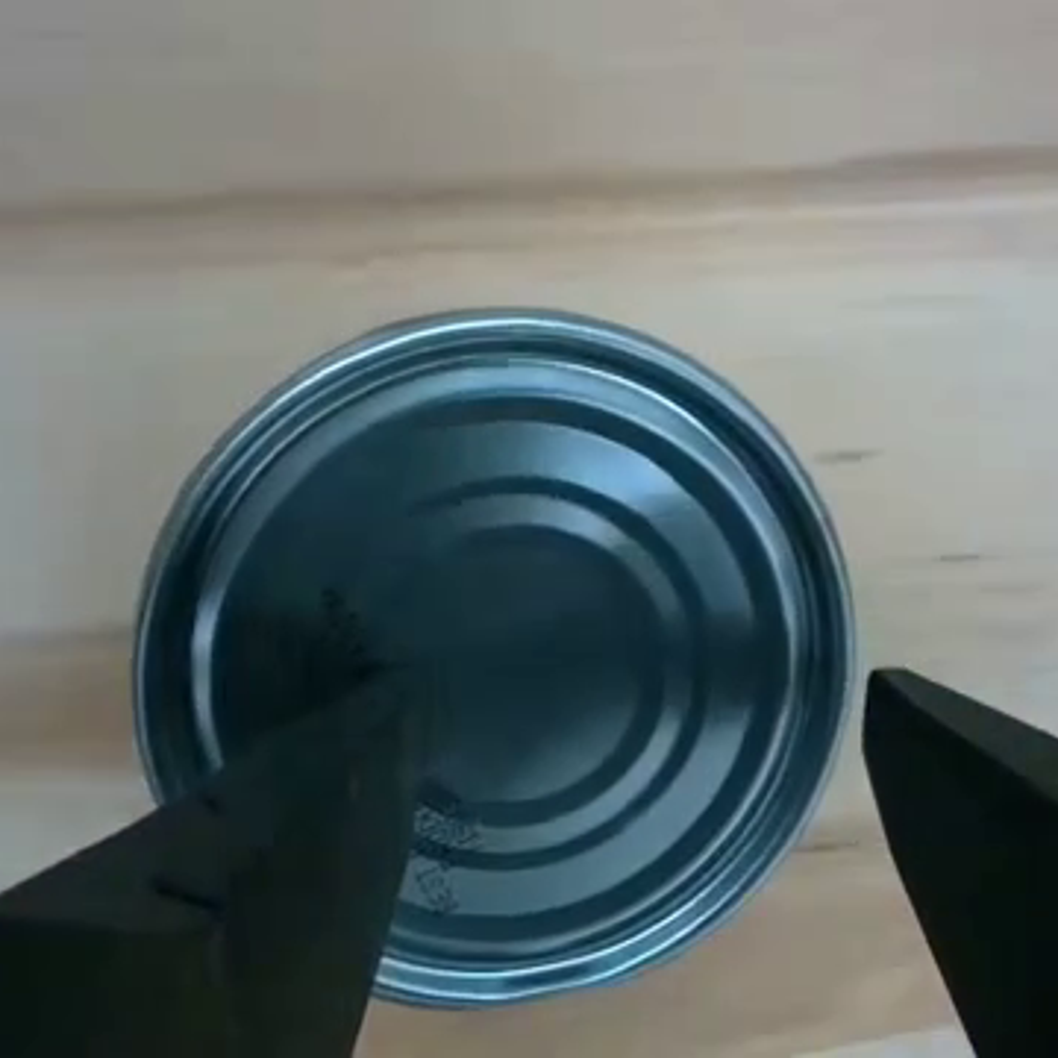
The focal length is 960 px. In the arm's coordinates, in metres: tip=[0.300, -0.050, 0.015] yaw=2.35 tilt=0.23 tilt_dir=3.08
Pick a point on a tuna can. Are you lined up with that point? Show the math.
Tuna can: pixel (492, 645)
Spot straight below the gripper: (622, 662)
Gap right in the picture ≈ -0.016 m
Gap up in the picture ≈ 0.003 m
Picture right, in the arm's axes = (cos(yaw), sin(yaw)) = (cos(2.35), sin(2.35)) = (-0.703, 0.711)
Picture up, in the arm's axes = (-sin(yaw), cos(yaw)) = (-0.711, -0.703)
Move = gap right × picture right + gap up × picture up = -0.016 × (-0.703, 0.711) + 0.003 × (-0.711, -0.703) = (0.009, -0.013) m
New position = tip + move = (0.300, -0.050) + (0.009, -0.013) = (0.309, -0.063) m
Length of the move = √(0.009² + (-0.013)²) = 0.016 m
Lined up (within 0.02 m)? 0.016 < 0.02, so yes
